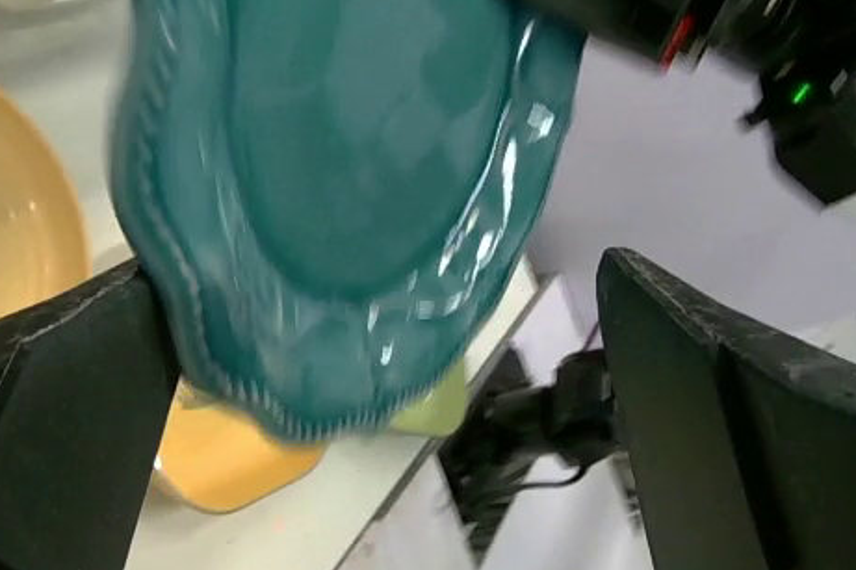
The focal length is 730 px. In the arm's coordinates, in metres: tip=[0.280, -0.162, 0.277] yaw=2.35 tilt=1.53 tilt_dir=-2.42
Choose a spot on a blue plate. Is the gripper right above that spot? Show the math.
Blue plate: pixel (342, 116)
Where the gripper would land: (278, 299)
Error right in the picture ~ -0.001 m
Error up in the picture ~ 0.046 m
Picture right, in the arm's axes = (cos(yaw), sin(yaw)) = (cos(2.35), sin(2.35)) = (-0.703, 0.711)
Picture up, in the arm's axes = (-sin(yaw), cos(yaw)) = (-0.711, -0.703)
Move = error right * picture right + error up * picture up = -0.001 * (-0.703, 0.711) + 0.046 * (-0.711, -0.703) = (-0.032, -0.033) m
New position = tip + move = (0.280, -0.162) + (-0.032, -0.033) = (0.248, -0.195) m
Distance to move = sqrt((-0.032)**2 + (-0.033)**2) = 0.046 m
Lined up (within 0.02 m)? 0.046 >= 0.02, so no
